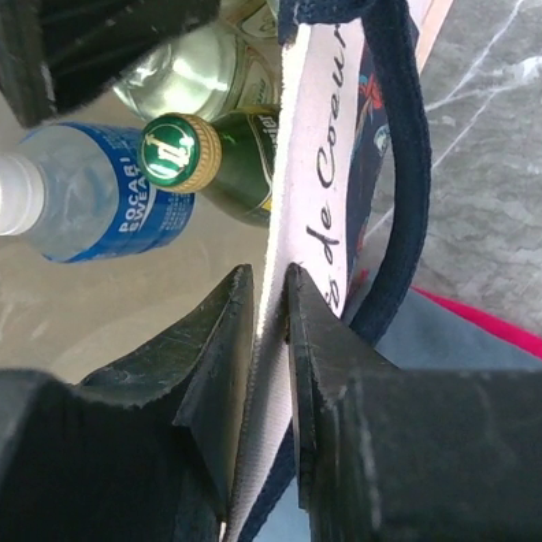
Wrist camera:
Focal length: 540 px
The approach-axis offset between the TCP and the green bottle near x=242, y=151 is 0.08 m.
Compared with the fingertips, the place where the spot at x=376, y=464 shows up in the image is lower.
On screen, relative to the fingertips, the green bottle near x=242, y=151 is higher.
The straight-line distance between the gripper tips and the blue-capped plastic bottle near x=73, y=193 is 0.10 m.
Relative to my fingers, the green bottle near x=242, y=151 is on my left.
